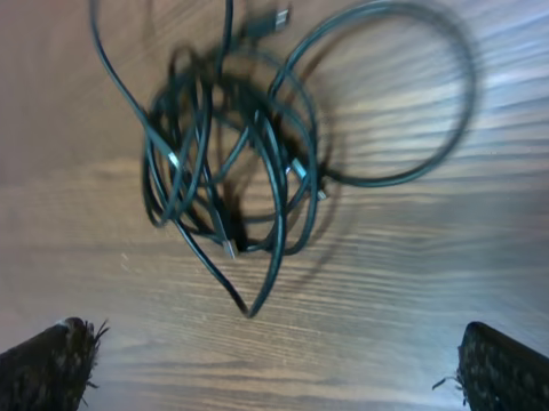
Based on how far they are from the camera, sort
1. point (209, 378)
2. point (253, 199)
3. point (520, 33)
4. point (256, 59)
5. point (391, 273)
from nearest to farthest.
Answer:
1. point (520, 33)
2. point (391, 273)
3. point (256, 59)
4. point (253, 199)
5. point (209, 378)

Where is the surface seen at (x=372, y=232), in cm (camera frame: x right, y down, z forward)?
(5.4, 1.5, 20.3)

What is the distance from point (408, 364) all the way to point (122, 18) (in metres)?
0.305

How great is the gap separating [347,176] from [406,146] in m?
0.035

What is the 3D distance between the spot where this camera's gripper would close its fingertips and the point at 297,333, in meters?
0.158

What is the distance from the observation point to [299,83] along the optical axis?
0.665 feet

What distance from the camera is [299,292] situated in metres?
0.237

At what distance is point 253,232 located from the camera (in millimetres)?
247

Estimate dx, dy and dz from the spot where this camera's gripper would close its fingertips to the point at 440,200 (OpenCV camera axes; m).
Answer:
(0.080, -0.037, 0.086)

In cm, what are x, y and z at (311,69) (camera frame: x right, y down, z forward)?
(2.1, -7.6, 20.4)

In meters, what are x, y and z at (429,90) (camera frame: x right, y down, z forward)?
(0.074, -0.055, 0.174)

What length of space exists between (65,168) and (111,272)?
109mm

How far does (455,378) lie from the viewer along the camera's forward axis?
19.3 centimetres

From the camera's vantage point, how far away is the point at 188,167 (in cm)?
23.8

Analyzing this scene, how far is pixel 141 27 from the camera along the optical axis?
268 millimetres

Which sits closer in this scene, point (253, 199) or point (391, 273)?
point (391, 273)

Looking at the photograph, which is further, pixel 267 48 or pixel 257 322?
pixel 257 322

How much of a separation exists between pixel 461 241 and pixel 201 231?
0.167m

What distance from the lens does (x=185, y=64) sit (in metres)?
0.252

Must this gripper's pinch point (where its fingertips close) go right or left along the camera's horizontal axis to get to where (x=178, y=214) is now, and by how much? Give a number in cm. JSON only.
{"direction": "left", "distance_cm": 5.8}

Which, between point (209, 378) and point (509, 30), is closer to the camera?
point (509, 30)

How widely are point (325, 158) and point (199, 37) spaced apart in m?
0.118

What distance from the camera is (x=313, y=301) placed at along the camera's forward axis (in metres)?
0.232

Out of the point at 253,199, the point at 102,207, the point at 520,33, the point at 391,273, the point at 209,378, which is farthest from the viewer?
the point at 102,207

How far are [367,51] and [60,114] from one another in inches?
11.49

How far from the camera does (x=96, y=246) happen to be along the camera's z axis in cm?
35.2

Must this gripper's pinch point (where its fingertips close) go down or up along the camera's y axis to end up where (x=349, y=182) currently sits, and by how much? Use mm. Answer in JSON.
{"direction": "up", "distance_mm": 47}
